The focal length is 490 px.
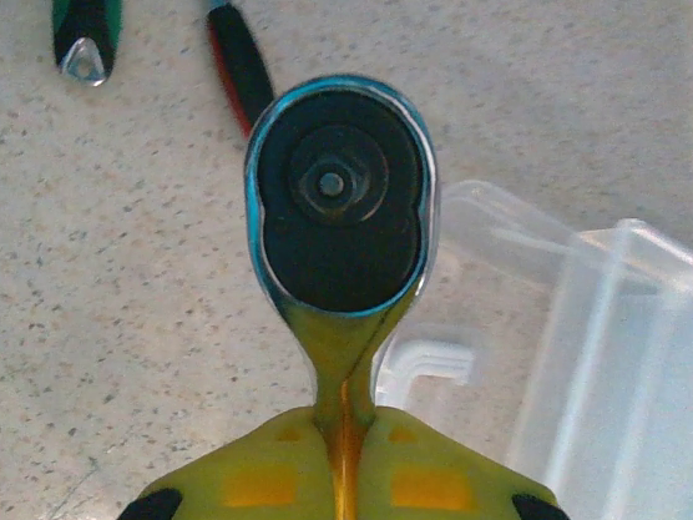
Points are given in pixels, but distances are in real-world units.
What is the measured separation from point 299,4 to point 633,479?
0.378m

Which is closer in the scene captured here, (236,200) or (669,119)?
(236,200)

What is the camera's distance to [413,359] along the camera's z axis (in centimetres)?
26.6

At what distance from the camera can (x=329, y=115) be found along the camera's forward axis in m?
0.077

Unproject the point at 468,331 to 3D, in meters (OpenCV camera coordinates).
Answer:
(0.070, 0.041, 0.281)

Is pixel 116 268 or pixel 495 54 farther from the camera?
pixel 495 54

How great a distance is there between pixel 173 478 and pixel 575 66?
0.336m

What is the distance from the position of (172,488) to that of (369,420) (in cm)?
3.3

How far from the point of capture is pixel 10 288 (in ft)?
0.619

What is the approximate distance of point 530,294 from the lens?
30.0 cm

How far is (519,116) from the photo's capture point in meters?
0.293

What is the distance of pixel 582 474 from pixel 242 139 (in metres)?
0.303

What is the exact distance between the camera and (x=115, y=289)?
20.4cm

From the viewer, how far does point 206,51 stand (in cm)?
21.7

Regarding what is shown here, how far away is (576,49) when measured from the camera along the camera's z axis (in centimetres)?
31.1

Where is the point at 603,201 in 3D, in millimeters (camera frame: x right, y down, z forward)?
(172, -39, 325)

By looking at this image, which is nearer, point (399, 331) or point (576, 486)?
point (399, 331)

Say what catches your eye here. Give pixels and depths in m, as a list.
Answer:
- red-and-black handle (241, 69): 0.207 m
- green-and-black handle (86, 19): 0.181 m
- case (637, 374): 0.344 m
